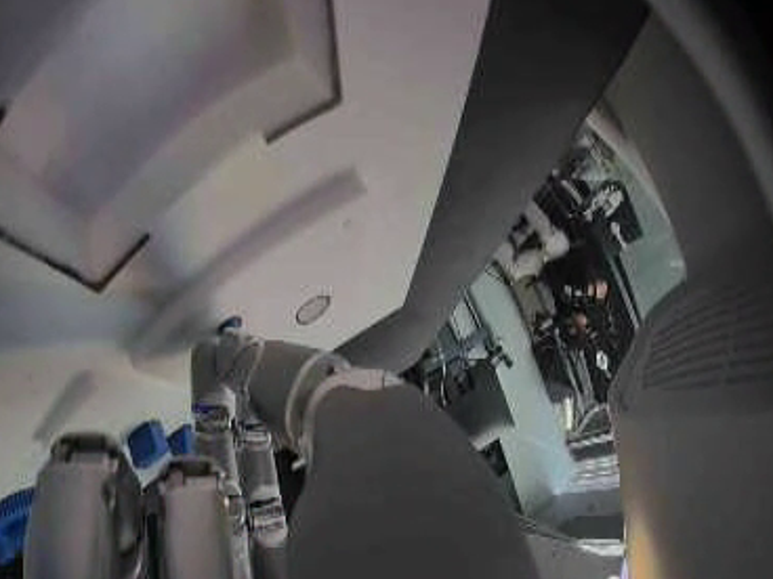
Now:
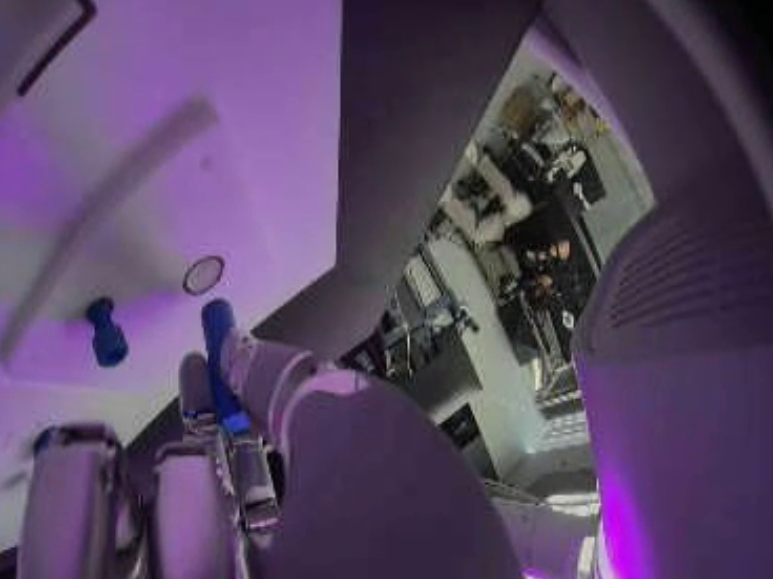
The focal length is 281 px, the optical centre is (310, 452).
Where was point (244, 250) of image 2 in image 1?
[345, 291]
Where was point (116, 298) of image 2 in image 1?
[244, 318]
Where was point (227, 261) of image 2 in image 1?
[332, 299]
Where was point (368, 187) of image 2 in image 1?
[444, 244]
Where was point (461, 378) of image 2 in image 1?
[493, 413]
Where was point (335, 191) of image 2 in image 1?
[419, 248]
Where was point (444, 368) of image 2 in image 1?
[477, 401]
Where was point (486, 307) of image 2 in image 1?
[520, 343]
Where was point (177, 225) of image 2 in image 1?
[308, 266]
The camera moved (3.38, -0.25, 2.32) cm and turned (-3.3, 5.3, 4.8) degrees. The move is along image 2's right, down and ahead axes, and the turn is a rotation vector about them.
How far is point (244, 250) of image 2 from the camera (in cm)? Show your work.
Same point in image 1: (345, 291)
Lens distortion: too large to triangulate
Estimated depth ≈ 13.1 cm
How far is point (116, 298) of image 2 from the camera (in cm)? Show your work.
Same point in image 1: (244, 318)
Lens distortion: too large to triangulate
Estimated depth ≈ 9.2 cm
